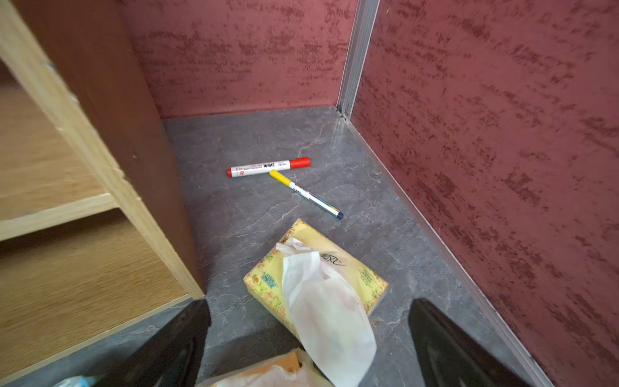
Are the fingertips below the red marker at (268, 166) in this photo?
Yes.
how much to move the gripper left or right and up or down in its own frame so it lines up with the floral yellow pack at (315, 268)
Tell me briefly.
Move the gripper 0.7cm to the right and 4.6cm down.
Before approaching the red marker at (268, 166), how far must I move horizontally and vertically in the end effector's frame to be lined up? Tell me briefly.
The gripper should go 6.8cm to the left and 4.5cm down.
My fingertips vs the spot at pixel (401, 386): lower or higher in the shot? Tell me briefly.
In the shot, the fingertips appear higher than the spot at pixel (401, 386).
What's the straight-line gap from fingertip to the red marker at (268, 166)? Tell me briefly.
The gap is 29.9cm.
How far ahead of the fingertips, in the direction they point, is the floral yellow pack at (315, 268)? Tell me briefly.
Estimated 7.1cm.
